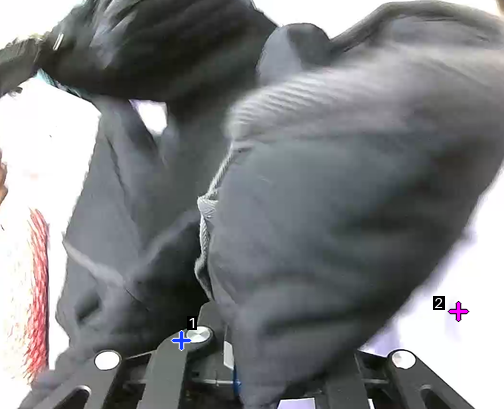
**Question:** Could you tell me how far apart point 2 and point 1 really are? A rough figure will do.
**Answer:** Around 22 centimetres.

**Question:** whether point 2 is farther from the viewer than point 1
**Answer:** Yes

